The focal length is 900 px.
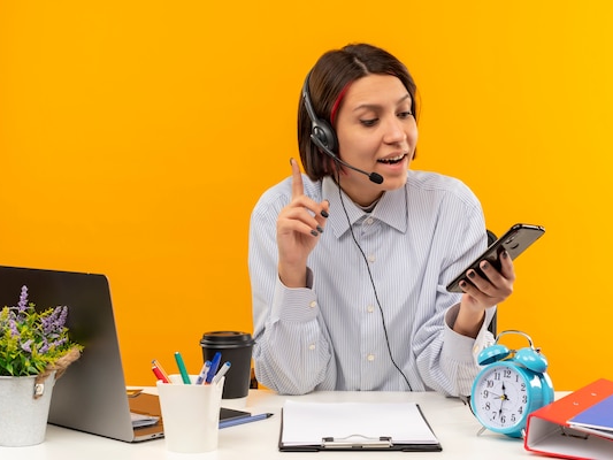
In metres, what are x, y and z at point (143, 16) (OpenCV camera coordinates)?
(-0.61, -0.80, 3.41)

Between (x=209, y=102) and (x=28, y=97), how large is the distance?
689 mm

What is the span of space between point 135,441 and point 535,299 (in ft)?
7.32

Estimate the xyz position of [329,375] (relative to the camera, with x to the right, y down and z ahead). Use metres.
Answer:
(0.06, 0.36, 2.21)

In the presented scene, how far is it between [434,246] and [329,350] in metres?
0.37

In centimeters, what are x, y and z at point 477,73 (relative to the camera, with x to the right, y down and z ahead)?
(65, -60, 341)

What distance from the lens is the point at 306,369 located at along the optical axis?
202 centimetres

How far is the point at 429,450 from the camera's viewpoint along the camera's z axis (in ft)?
4.77

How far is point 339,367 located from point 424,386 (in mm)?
224

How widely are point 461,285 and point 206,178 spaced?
1762 millimetres

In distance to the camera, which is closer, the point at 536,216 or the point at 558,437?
the point at 558,437

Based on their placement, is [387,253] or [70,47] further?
[70,47]

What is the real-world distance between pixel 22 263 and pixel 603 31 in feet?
7.77

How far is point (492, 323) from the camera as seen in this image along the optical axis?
7.16 ft

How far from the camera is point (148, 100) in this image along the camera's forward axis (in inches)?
135

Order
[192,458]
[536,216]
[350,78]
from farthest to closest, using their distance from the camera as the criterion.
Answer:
[536,216]
[350,78]
[192,458]

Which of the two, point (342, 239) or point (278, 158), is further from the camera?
point (278, 158)

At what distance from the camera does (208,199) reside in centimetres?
343

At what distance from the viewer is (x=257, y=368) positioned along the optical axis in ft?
6.90

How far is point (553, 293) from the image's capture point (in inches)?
135

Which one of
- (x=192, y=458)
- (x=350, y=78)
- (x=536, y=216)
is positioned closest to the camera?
(x=192, y=458)

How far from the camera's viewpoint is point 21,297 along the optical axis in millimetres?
1567

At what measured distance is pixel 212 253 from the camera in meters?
3.44
